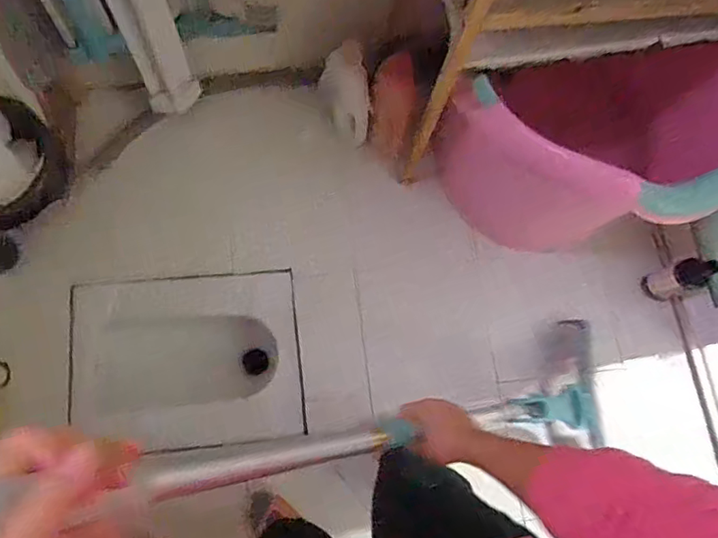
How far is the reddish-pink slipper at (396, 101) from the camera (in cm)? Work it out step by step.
Opposite edges: (398, 51), (393, 164)
Real size parallel to the image plane ≈ 27.8 cm
Size in the image = √((398 − 393)² + (164 − 51)²) = 113 px
Focal length ≈ 520 px
Distance = focal length × real size / size in the image = 520 × 27.8 / 113 = 127.9 cm
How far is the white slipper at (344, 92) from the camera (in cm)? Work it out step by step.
Opposite edges: (346, 40), (357, 145)
Real size parallel to the image plane ≈ 26.0 cm
Size in the image = √((357 − 346)² + (145 − 40)²) = 106 px
Distance = focal length × real size / size in the image = 520 × 26.0 / 106 = 127.5 cm
